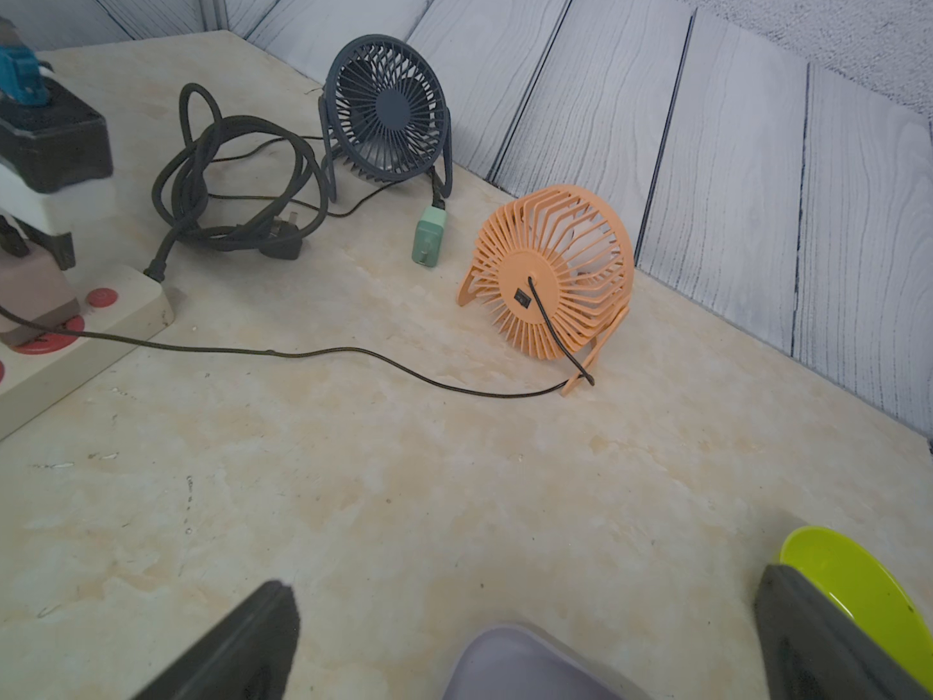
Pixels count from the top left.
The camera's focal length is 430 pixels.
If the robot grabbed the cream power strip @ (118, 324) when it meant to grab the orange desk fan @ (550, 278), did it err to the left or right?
left
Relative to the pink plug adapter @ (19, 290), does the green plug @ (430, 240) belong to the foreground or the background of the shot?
the background
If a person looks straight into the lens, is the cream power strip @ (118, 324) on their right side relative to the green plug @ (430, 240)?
yes
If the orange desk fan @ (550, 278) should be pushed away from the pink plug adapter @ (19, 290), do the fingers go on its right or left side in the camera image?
left
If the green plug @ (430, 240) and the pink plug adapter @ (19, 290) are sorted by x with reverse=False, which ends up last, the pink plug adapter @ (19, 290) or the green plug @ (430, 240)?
the green plug
